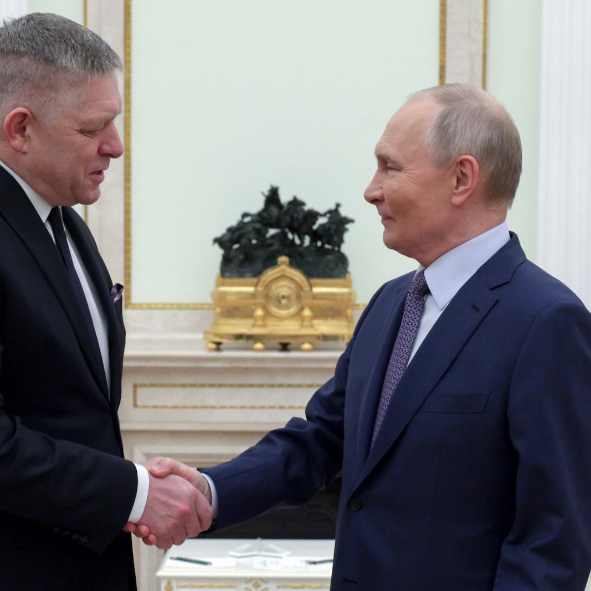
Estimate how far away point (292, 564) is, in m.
3.982
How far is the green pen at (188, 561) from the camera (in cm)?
403.1
